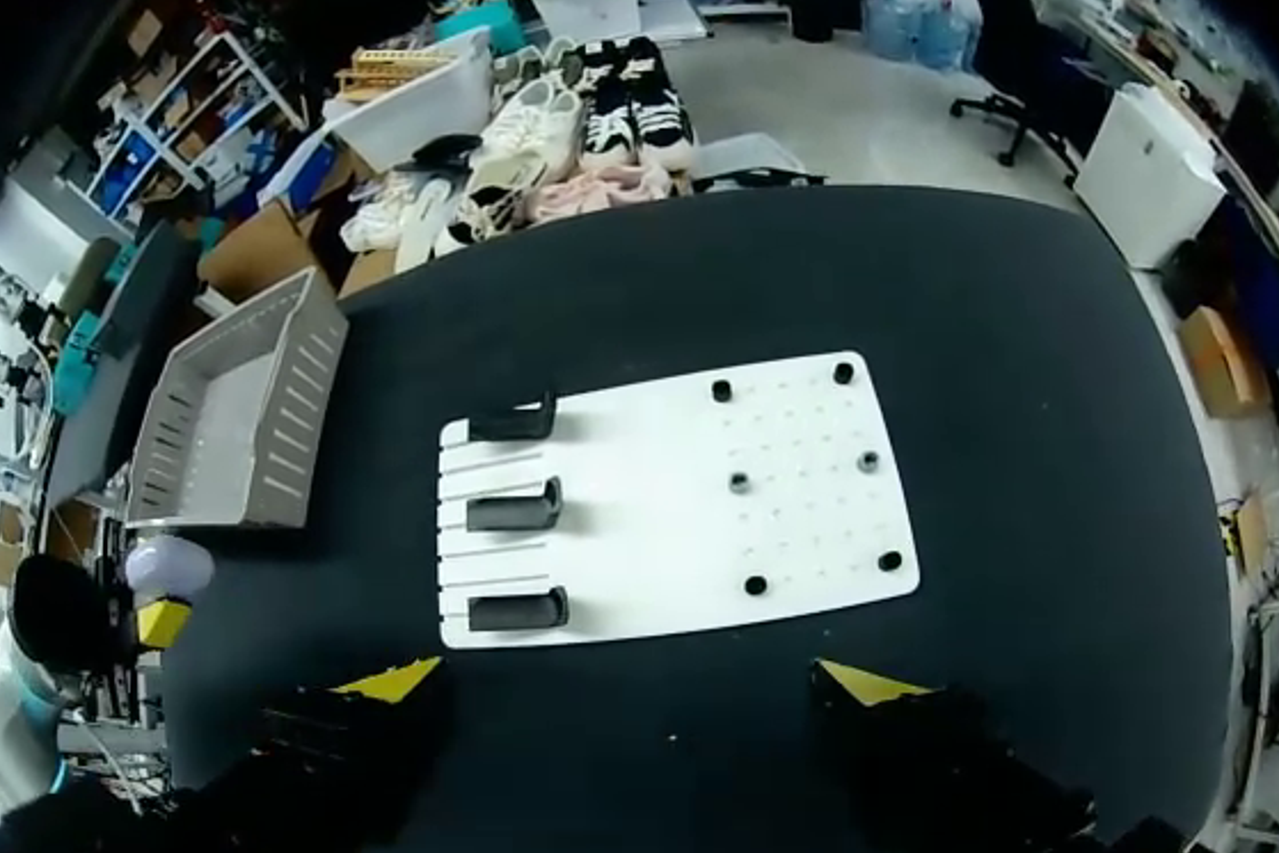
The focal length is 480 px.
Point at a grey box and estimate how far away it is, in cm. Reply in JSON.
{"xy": [234, 396], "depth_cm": 44.1}
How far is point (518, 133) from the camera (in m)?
0.70
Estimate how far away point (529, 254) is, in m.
0.38
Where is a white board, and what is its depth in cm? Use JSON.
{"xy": [680, 501], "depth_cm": 28.6}
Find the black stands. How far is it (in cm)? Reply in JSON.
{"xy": [515, 511], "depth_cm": 27.9}
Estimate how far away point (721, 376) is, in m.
0.30
